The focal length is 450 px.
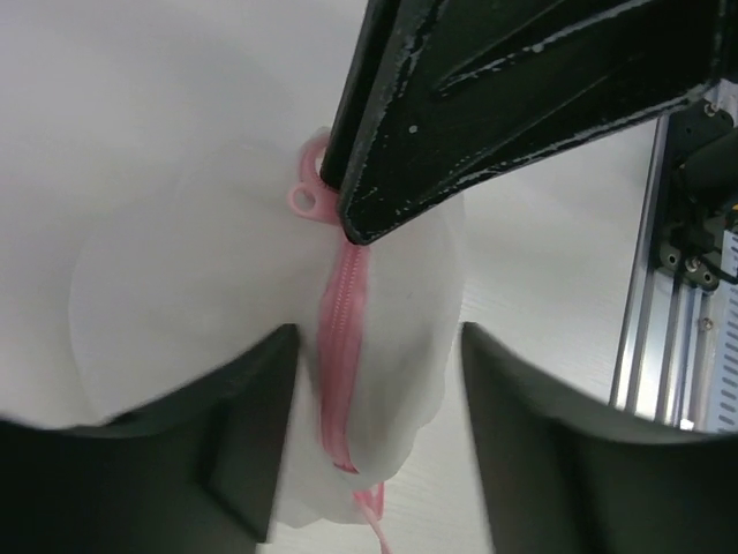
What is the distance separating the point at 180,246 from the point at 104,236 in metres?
0.042

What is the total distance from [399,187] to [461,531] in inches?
10.55

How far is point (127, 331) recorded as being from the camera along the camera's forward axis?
9.97 inches

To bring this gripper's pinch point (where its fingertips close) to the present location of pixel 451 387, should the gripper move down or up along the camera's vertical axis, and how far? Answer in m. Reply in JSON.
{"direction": "down", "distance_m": 0.056}

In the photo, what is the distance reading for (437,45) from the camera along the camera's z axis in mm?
82

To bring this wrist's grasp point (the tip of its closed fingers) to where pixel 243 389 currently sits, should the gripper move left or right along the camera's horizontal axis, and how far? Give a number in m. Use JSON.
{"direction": "left", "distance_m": 0.027}

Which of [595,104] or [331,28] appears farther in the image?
[331,28]

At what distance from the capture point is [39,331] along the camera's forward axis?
0.242 m

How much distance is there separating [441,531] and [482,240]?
0.203 metres

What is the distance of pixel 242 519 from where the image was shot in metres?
0.088

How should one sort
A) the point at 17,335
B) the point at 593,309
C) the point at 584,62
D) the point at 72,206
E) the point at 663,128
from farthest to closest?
the point at 663,128, the point at 593,309, the point at 72,206, the point at 17,335, the point at 584,62

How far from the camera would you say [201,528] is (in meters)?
0.073

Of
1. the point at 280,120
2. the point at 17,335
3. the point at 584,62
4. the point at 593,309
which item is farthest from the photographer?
the point at 593,309

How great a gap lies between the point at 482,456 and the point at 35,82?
32.3 cm

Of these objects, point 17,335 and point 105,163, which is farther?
point 105,163

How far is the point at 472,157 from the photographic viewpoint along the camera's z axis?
10.1 centimetres

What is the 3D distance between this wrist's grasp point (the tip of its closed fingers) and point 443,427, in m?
0.178

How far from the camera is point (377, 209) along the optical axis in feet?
0.342

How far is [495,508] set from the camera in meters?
0.102

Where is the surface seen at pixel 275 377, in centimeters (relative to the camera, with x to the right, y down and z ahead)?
(-2.5, 2.5, 11.4)

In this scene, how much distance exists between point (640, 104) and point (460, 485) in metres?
0.268

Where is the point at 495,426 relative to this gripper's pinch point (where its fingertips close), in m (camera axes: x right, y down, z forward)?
(0.026, 0.014, -0.048)

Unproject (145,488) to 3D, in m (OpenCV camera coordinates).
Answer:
(-0.029, 0.026, 0.056)

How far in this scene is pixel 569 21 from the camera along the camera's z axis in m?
0.083

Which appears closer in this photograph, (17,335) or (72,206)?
(17,335)

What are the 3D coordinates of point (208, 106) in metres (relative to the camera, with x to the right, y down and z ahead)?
(-0.111, -0.114, 0.299)

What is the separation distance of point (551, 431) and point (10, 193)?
30.5cm
